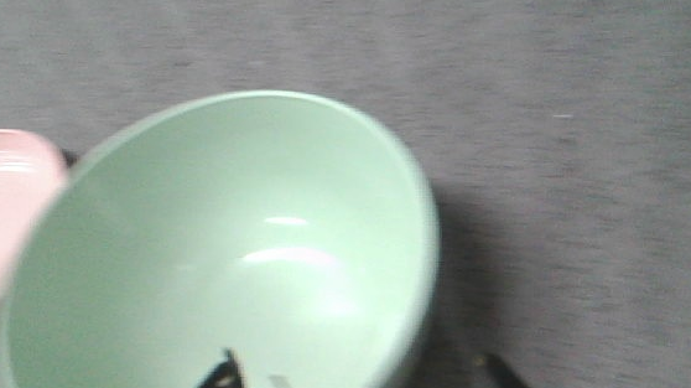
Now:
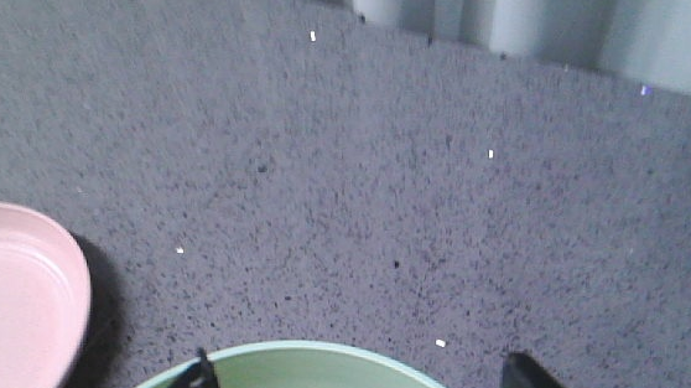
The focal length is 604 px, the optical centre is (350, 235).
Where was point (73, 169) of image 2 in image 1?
[27, 106]
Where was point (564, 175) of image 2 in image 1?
[424, 2]
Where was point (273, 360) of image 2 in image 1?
[184, 123]
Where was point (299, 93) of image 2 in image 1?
[201, 5]
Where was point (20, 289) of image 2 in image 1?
[3, 191]
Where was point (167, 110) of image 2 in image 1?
[95, 46]
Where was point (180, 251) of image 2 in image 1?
hidden
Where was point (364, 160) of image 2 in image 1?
[263, 36]
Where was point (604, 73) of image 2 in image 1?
out of view
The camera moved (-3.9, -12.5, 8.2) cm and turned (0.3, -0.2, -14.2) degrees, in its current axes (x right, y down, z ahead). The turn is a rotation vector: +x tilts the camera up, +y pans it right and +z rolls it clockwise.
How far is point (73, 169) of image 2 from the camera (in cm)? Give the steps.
Same point in image 1: (27, 106)
Lens distortion: small
Without the rotation = (27, 106) rotated by (-0.3, 0.2, 14.2) degrees = (71, 35)
Shift in y = 35 - 169 = -134 px
Pixels from centre = 35 - 235 = -200 px
Depth = (focal length · move down - pixels from centre · move ahead) / shift = (604 · (-12.5) - (-200) · 8.2) / (-134) = (-7550 - (-1640)) / (-134) = -5910 / (-134) = 44.1 cm
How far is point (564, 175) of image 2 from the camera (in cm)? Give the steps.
Same point in image 1: (424, 2)
Lens distortion: small
Without the rotation = (424, 2) rotated by (-0.3, 0.2, 14.2) degrees = (480, 31)
Shift in y = 31 - 175 = -144 px
Pixels from centre = 31 - 235 = -204 px
Depth = (focal length · move down - pixels from centre · move ahead) / shift = (604 · (-12.5) - (-204) · 8.2) / (-144) = (-7550 - (-1672.8)) / (-144) = -5877.2 / (-144) = 40.8 cm
